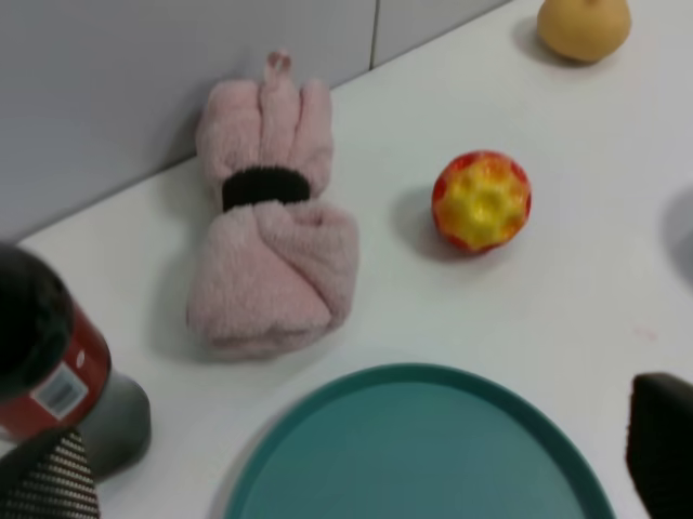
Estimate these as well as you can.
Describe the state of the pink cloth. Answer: It is bundled up and held around the middle by a black band.
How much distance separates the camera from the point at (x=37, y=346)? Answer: 9.9 inches
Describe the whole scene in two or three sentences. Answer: Several objects sit on a white surface next to a pale grey wall or panel. There is a pink cloth bundled with a black band, a bumpy red and yellow ball-like object, a tan rounded object, a round teal item and a dark cylindrical container with a red label. Dark gripper parts show at the lower edges of the view.
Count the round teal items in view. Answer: Just one.
